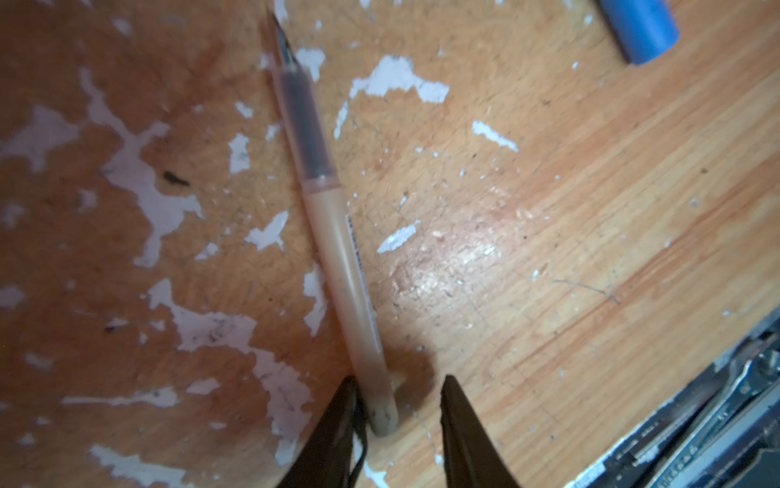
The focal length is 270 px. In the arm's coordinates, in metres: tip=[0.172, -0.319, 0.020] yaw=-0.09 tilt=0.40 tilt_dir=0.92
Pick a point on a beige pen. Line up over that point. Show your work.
Beige pen: pixel (337, 236)
Where the gripper would land: (394, 392)
Offset right in the picture ≈ -0.017 m
Offset up in the picture ≈ 0.052 m
Picture right, in the arm's axes = (cos(yaw), sin(yaw)) = (cos(-0.09), sin(-0.09)) = (0.996, -0.090)
Picture up, in the arm's axes = (-sin(yaw), cos(yaw)) = (0.090, 0.996)
Move = offset right × picture right + offset up × picture up = -0.017 × (0.996, -0.090) + 0.052 × (0.090, 0.996) = (-0.012, 0.053) m
New position = tip + move = (0.172, -0.319) + (-0.012, 0.053) = (0.160, -0.266) m
Distance to move = √((-0.012)² + 0.053²) = 0.054 m
Lined up to begin with (within 0.02 m)? 0.054 ≥ 0.02, so no
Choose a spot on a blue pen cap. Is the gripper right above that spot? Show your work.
Blue pen cap: pixel (641, 29)
Where the gripper would land: (394, 392)
Offset right in the picture ≈ 0.084 m
Offset up in the picture ≈ 0.113 m
Picture right, in the arm's axes = (cos(yaw), sin(yaw)) = (cos(-0.09), sin(-0.09)) = (0.996, -0.090)
Picture up, in the arm's axes = (-sin(yaw), cos(yaw)) = (0.090, 0.996)
Move = offset right × picture right + offset up × picture up = 0.084 × (0.996, -0.090) + 0.113 × (0.090, 0.996) = (0.094, 0.105) m
New position = tip + move = (0.172, -0.319) + (0.094, 0.105) = (0.266, -0.214) m
Distance to move = √(0.094² + 0.105²) = 0.141 m
Lined up (within 0.02 m)? 0.141 ≥ 0.02, so no
